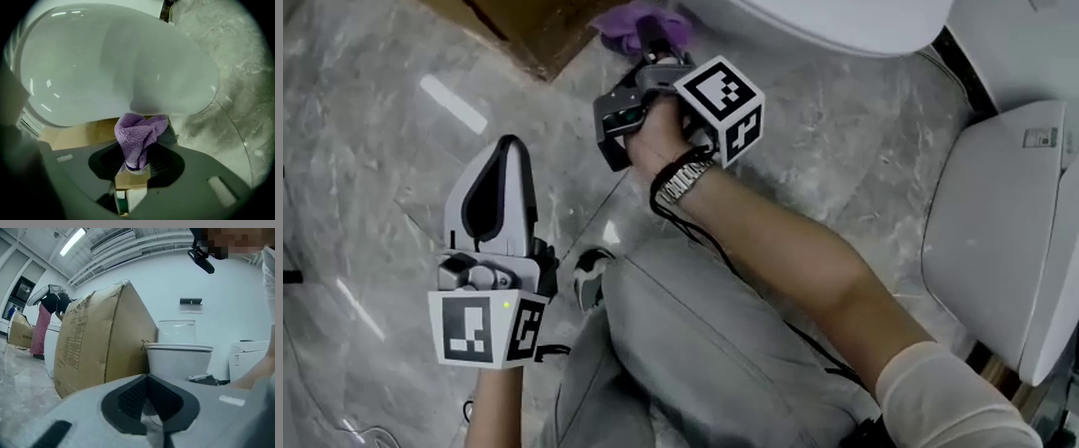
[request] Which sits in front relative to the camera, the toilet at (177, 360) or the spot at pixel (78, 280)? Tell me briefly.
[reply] The toilet at (177, 360) is closest.
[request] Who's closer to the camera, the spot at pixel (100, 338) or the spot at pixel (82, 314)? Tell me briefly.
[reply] The spot at pixel (100, 338), it seems.
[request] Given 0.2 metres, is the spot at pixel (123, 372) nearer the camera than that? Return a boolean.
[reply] False
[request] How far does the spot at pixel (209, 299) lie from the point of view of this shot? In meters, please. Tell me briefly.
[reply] The depth is 0.829 metres.
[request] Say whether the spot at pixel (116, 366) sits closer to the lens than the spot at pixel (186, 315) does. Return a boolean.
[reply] True
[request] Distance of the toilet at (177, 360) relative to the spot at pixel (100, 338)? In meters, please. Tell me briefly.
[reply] Around 0.291 metres.
